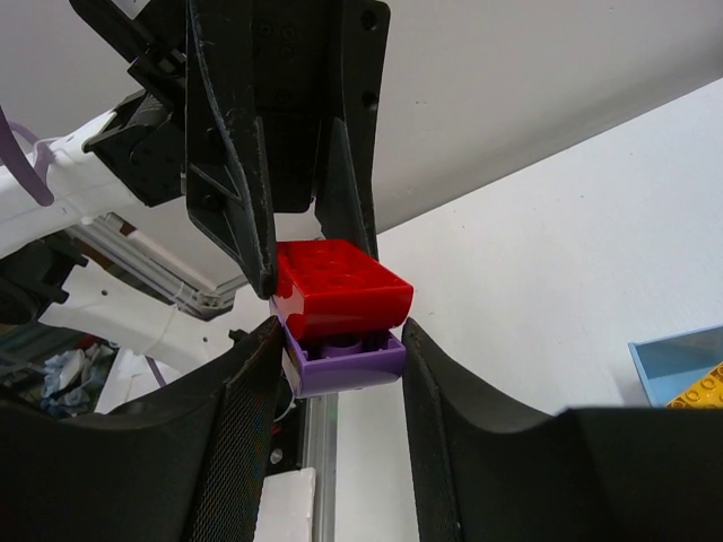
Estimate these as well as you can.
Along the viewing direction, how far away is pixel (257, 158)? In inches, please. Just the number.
6.3

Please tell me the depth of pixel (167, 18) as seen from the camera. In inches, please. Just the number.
8.9

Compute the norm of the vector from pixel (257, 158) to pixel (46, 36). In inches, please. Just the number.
24.1

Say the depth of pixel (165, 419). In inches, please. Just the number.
2.6

